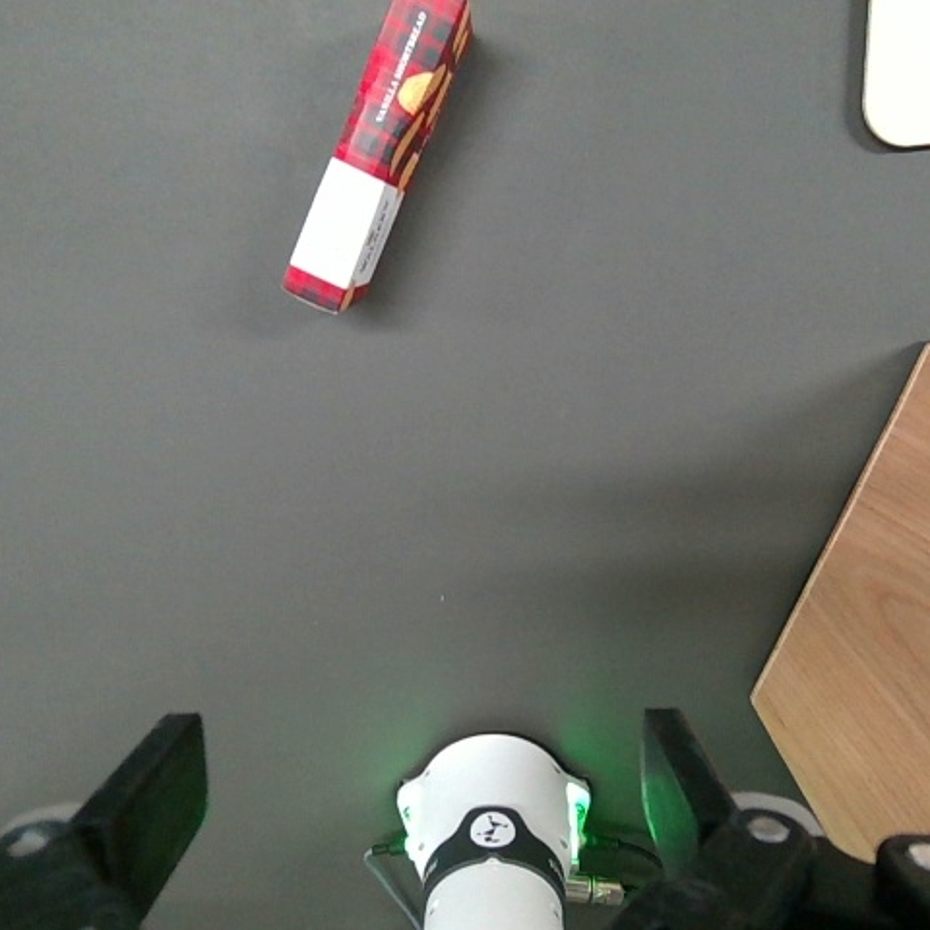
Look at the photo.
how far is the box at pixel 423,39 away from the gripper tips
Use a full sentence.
Right now, the box at pixel 423,39 is 0.430 m from the gripper tips.
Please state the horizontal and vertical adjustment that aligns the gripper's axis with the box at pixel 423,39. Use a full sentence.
The in-plane displacement from the gripper axis to the box at pixel 423,39 amounts to 0.017 m to the left and 0.265 m up.
